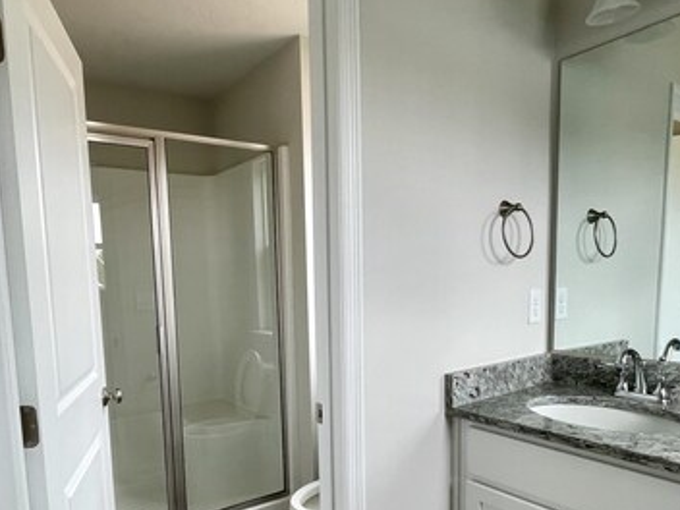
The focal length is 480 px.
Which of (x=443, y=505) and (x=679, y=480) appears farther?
(x=443, y=505)

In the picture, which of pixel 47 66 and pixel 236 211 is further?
pixel 236 211

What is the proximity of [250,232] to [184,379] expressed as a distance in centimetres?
95

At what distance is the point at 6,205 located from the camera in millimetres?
889

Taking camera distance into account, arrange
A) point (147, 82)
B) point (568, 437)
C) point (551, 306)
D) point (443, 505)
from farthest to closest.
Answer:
1. point (147, 82)
2. point (551, 306)
3. point (443, 505)
4. point (568, 437)

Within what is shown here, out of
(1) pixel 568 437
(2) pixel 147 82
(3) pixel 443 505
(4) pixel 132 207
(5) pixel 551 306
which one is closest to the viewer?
(1) pixel 568 437

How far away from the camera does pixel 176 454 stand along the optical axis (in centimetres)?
234

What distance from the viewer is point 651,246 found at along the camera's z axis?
1.85m

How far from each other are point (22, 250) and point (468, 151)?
50.5 inches

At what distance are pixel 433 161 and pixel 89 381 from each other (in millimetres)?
1205

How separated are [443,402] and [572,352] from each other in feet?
2.07

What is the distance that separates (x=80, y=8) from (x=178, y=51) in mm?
553

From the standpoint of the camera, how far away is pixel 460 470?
1.50 m

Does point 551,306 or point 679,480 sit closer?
point 679,480

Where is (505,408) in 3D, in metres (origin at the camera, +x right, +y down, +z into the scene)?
(0.51, 0.49, 1.50)

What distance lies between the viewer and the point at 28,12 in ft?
3.52

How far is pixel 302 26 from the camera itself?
2.51m

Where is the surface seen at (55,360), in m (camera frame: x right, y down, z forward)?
(-0.65, 0.24, 1.02)

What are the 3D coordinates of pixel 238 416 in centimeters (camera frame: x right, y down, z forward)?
(-63, 100, 279)

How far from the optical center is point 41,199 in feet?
3.45

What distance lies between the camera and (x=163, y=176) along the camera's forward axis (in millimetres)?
2495

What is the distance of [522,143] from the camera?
5.94 feet

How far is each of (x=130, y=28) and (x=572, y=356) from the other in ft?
7.77
